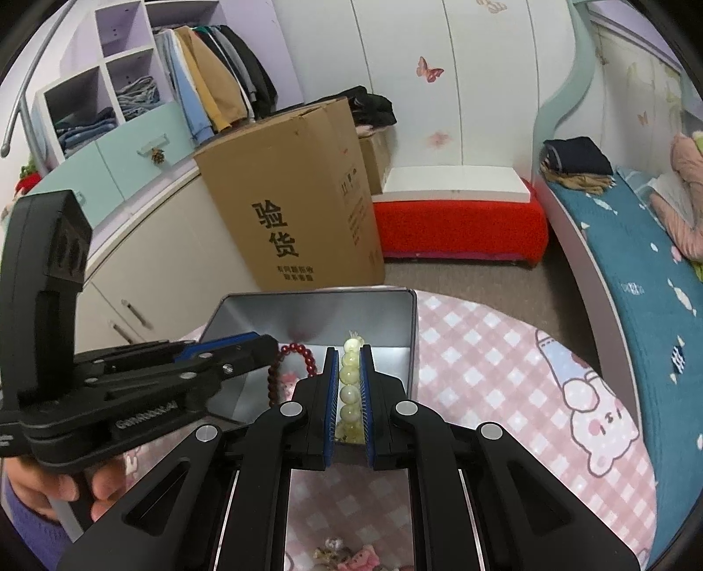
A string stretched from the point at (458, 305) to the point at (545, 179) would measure 1.169 m.
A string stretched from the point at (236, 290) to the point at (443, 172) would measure 1.062 m.
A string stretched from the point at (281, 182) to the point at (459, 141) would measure 0.932 m.
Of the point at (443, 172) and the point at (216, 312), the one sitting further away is the point at (443, 172).
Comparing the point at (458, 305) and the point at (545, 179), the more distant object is the point at (545, 179).
